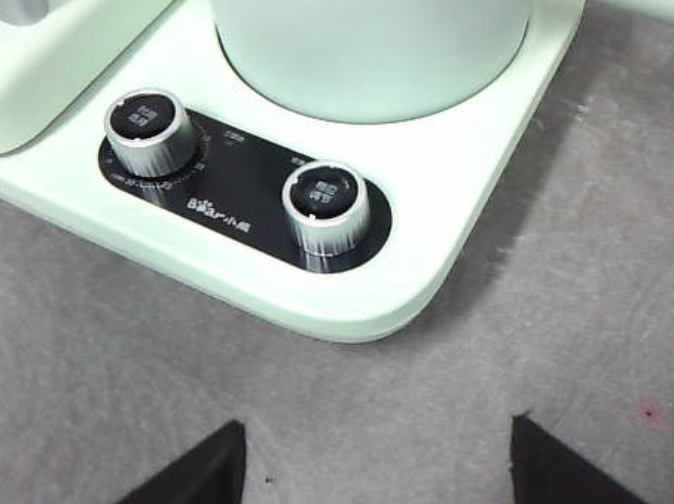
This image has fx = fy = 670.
Query: How far apart are the jaw tips and the pot located at (365,23), in m?
Result: Approximately 0.184 m.
